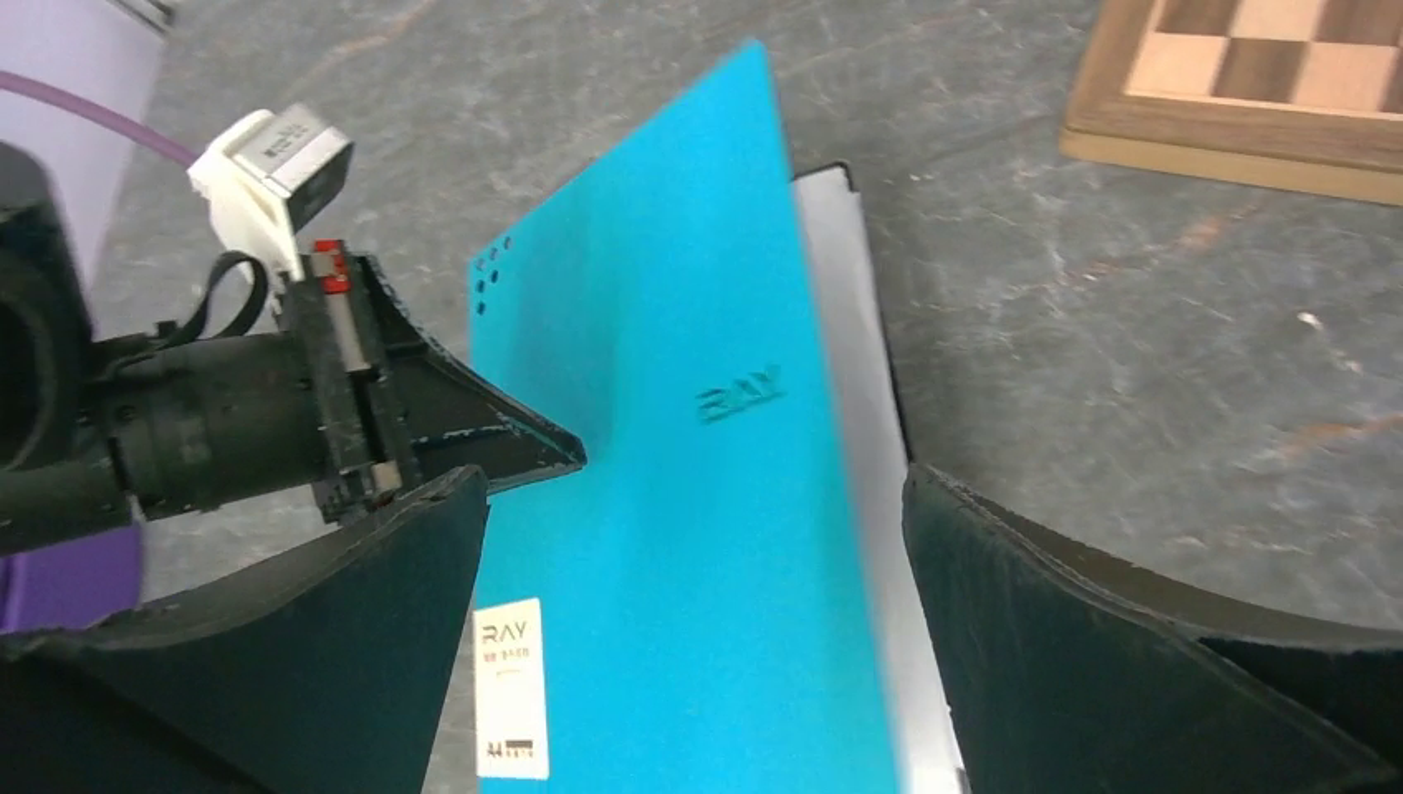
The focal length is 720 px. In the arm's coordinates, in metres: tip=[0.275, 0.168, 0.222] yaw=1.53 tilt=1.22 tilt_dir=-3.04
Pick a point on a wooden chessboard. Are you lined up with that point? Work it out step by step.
Wooden chessboard: at (1235, 90)
Going straight down, the gripper lands at: (819, 546)
Offset right in the picture ≈ 0.184 m
Offset up in the picture ≈ 0.196 m
Picture right, in the arm's axes = (cos(yaw), sin(yaw)) = (cos(1.53), sin(1.53)) = (0.041, 0.999)
Picture up, in the arm's axes = (-sin(yaw), cos(yaw)) = (-0.999, 0.041)
Move = offset right · picture right + offset up · picture up = 0.184 · (0.041, 0.999) + 0.196 · (-0.999, 0.041) = (-0.188, 0.192) m
New position = tip + move = (0.275, 0.168) + (-0.188, 0.192) = (0.087, 0.360) m
Distance to move = √((-0.188)² + 0.192²) = 0.269 m
Lined up (within 0.02 m)? 0.269 ≥ 0.02, so no
